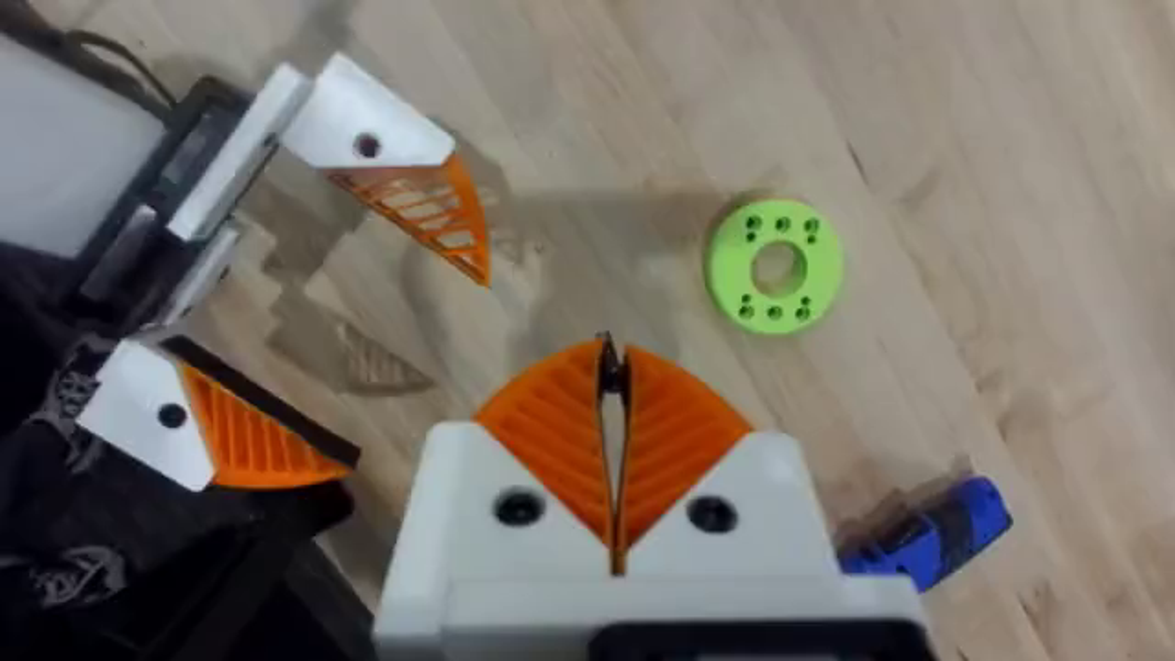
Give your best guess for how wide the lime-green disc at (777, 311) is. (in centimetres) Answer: Roughly 9 centimetres.
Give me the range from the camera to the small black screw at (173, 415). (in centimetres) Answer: Roughly 26 centimetres.
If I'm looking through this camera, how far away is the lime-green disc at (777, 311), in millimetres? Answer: Roughly 456 millimetres.
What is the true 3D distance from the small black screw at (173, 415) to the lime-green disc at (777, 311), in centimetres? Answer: Roughly 35 centimetres.
